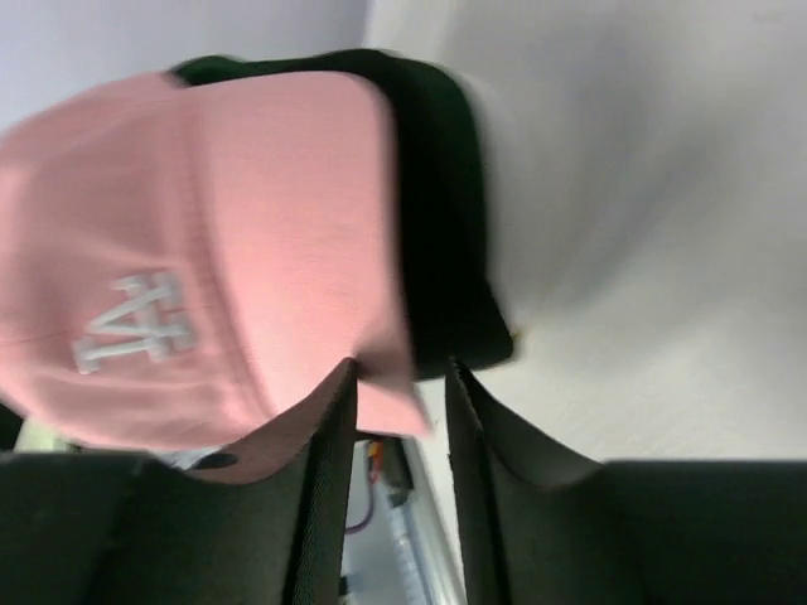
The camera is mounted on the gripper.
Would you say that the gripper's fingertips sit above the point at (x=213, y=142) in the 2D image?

no

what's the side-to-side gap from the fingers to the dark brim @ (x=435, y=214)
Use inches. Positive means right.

+0.5

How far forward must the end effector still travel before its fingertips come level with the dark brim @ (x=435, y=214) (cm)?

4.8

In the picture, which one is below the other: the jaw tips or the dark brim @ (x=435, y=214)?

the jaw tips

